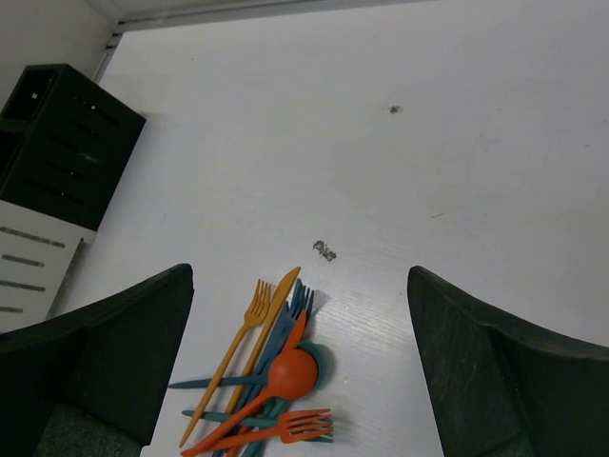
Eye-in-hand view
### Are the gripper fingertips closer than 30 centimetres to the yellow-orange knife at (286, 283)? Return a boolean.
true

